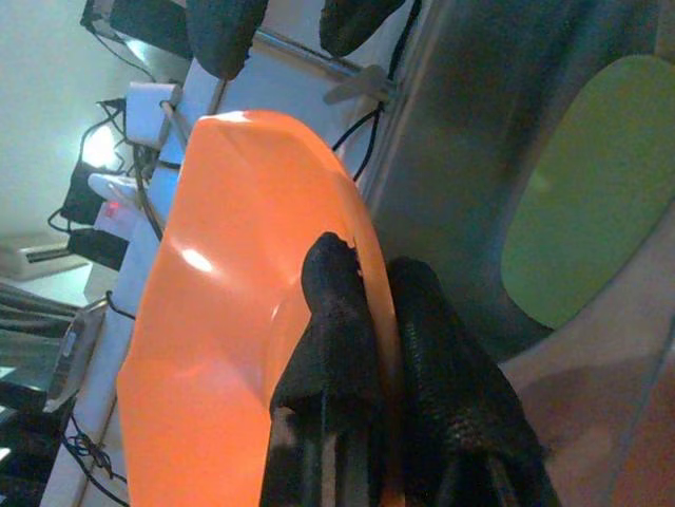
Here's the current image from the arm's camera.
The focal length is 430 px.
The depth of the spot at 571,191 is thirty-nine centimetres.
Looking through the camera, the spot at 635,158 is about thirty-four centimetres away.
Of the two, the spot at 327,266 and the spot at 578,233, the farther is the spot at 578,233.
Looking at the spot at 288,424 and the spot at 381,135, what sits nearer the lens is the spot at 288,424.
The z-distance from the camera to the spot at 614,407 is eleven centimetres.
The spot at 635,158 and the spot at 571,191 sit about six centimetres from each other.
